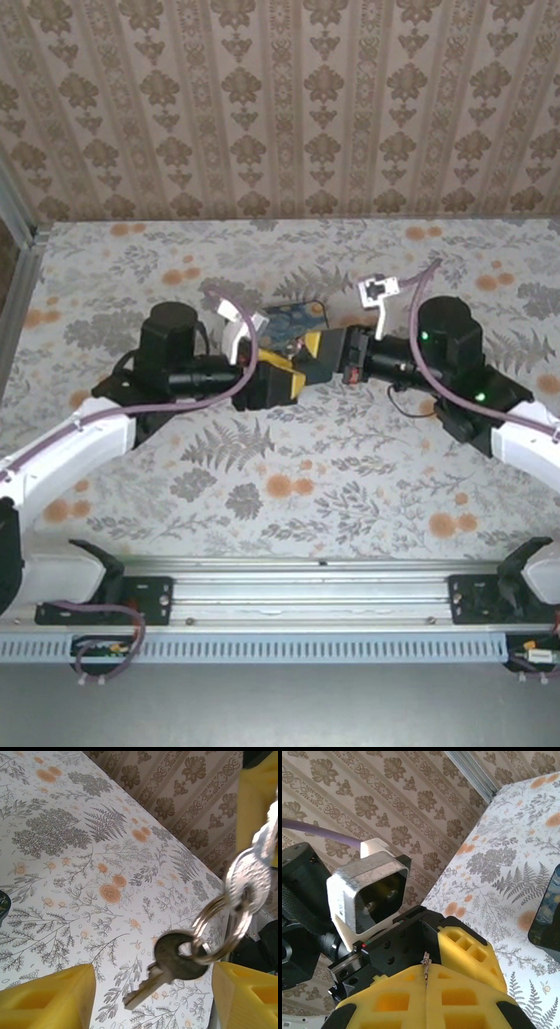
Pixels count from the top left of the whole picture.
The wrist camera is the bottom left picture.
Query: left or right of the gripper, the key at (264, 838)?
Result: Right.
